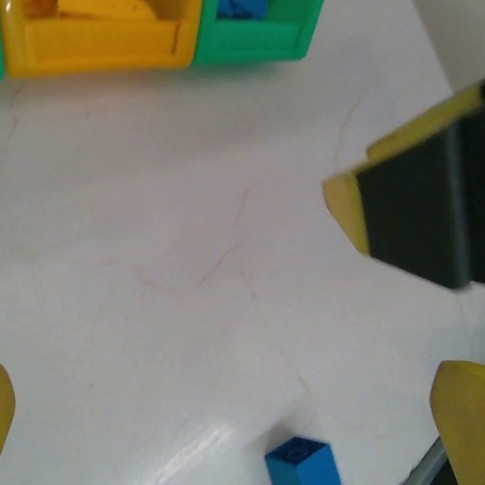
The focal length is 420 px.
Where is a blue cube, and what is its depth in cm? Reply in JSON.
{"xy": [302, 463], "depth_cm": 25.4}
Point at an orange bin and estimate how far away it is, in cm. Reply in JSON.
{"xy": [50, 44], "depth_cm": 21.9}
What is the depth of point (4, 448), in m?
0.200
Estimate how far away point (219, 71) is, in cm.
33.7
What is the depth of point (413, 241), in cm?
15.4
